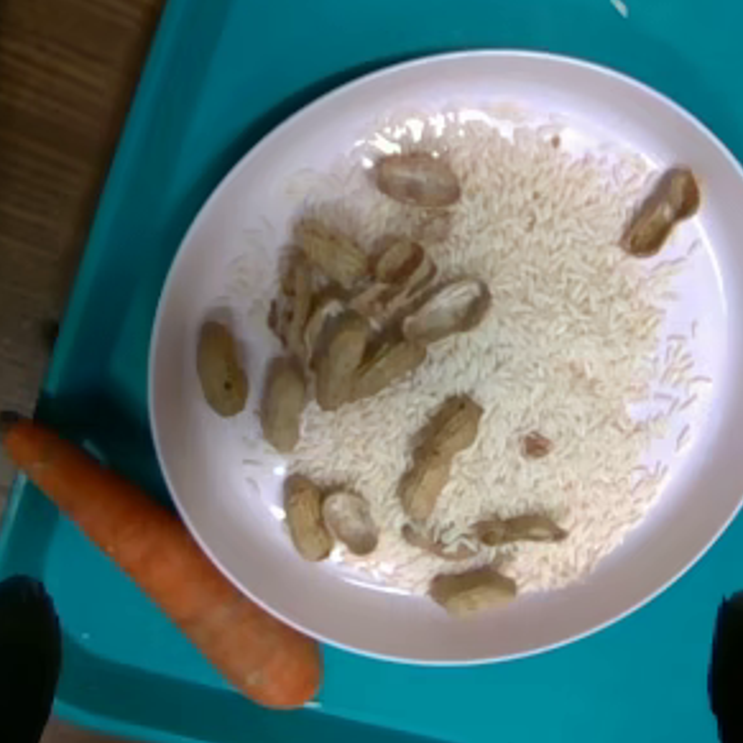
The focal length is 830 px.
Left or right: which direction should I push the carrot to widen its gap from the photo's centre line?
left
Moving sideways, through which edge could the carrot leave the frame after the shorter trip: right or left?
left
